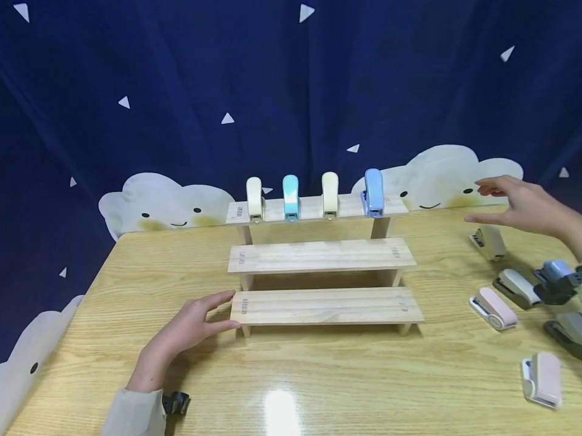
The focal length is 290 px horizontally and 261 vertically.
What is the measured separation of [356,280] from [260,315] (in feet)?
0.683

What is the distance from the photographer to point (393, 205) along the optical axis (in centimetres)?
49.6

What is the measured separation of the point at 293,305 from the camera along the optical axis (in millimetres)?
480

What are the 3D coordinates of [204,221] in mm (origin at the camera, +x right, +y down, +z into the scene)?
(-216, 9, 710)

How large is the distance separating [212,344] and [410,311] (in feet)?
1.055

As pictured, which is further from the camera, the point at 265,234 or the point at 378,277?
the point at 265,234

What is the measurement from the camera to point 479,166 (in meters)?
0.646

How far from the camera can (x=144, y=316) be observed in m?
0.522

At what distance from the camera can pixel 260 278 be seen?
587mm

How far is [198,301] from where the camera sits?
0.432m

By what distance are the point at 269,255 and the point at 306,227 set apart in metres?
0.243

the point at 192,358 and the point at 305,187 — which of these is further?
the point at 305,187

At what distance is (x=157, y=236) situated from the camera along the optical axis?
716 millimetres

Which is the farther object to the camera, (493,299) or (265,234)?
(265,234)

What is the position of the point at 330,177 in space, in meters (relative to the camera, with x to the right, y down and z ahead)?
(0.062, -0.072, 0.479)

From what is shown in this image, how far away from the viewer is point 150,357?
36.0 centimetres

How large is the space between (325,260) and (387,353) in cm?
18.1

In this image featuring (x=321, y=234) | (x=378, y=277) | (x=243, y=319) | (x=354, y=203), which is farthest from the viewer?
(x=321, y=234)

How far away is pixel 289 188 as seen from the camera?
0.475 m

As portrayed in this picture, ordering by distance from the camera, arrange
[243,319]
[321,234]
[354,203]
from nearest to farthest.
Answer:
[243,319] < [354,203] < [321,234]

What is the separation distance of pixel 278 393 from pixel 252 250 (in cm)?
23.8

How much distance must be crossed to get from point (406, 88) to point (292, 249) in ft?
1.166

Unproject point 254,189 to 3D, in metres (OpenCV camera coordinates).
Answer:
(-0.059, -0.053, 0.474)
